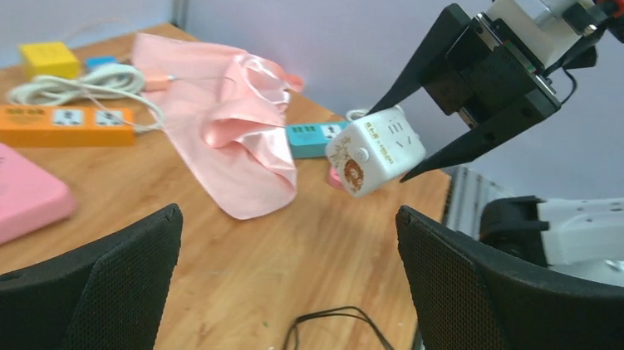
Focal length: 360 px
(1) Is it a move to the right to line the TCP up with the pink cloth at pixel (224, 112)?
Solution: no
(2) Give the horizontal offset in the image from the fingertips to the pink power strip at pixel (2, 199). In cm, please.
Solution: left 28.8 cm
